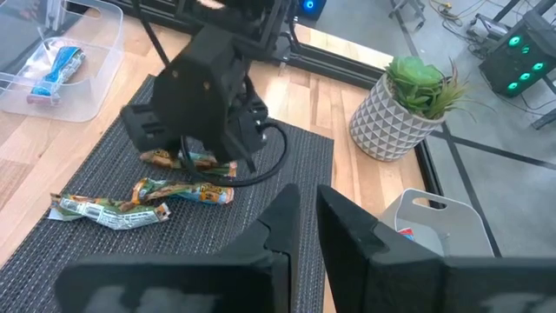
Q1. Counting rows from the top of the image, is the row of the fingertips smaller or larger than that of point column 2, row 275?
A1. smaller

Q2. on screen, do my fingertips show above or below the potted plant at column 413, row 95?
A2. below

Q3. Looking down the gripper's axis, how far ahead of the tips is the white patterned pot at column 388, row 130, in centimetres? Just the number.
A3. 37.7

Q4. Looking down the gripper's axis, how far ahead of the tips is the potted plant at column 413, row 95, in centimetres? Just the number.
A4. 36.4

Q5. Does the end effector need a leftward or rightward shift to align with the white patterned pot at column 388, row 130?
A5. right

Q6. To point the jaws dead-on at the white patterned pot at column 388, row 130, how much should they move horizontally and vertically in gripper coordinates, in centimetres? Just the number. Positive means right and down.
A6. (18.4, 7.6)

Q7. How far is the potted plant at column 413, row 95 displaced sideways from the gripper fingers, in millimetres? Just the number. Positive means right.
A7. 212

